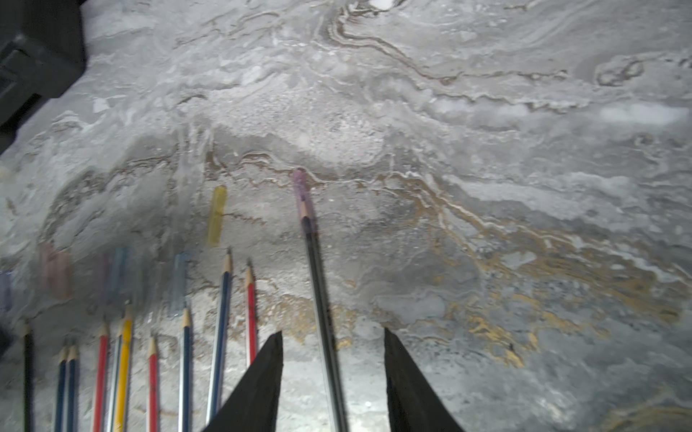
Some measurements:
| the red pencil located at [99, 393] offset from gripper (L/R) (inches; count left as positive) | +8 |
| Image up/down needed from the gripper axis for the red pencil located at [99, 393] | down |
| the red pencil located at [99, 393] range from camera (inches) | 8 |
